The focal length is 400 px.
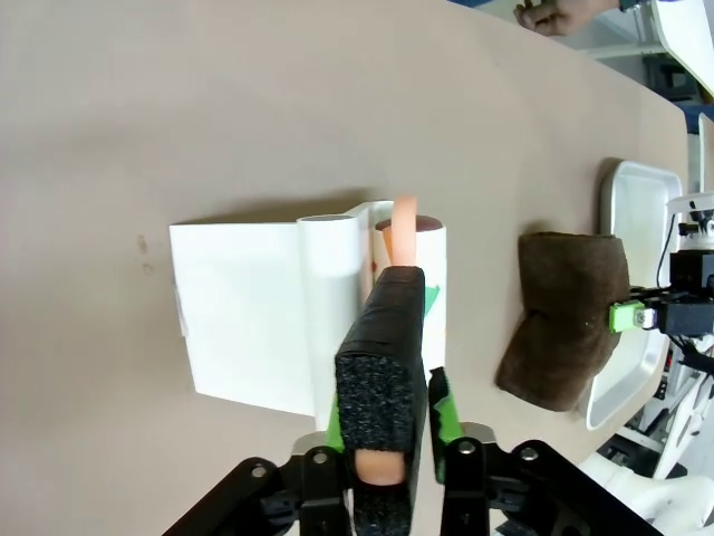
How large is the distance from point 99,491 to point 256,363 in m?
0.16

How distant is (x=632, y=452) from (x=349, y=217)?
2.48m

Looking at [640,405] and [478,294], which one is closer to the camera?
[478,294]

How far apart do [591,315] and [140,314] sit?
0.35m

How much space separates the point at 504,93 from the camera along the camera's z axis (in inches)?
12.20

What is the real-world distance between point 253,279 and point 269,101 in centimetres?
10.9

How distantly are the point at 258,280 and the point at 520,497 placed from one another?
0.15m

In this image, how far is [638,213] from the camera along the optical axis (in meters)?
0.48

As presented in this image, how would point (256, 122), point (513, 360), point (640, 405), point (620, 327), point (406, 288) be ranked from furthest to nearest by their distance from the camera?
point (640, 405) → point (513, 360) → point (620, 327) → point (256, 122) → point (406, 288)

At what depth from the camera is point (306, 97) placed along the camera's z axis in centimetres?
23.2

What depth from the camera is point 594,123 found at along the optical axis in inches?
15.21

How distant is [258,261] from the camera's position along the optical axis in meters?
0.19

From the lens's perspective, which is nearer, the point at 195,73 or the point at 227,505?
the point at 227,505

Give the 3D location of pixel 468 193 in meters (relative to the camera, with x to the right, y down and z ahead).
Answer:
(0.088, -0.063, 0.308)

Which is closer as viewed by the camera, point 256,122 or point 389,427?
point 389,427

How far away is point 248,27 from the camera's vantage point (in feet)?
0.67

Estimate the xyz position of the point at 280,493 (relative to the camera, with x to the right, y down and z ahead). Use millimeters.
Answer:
(-20, 58, 96)

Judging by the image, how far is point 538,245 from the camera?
0.34 meters

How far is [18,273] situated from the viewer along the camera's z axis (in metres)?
0.17

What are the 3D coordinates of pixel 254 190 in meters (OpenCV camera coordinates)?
(-0.060, -0.049, 0.229)

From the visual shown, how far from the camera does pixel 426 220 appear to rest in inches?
9.25

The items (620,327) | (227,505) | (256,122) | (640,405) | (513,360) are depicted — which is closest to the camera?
(227,505)

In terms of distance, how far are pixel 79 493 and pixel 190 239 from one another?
0.639ft
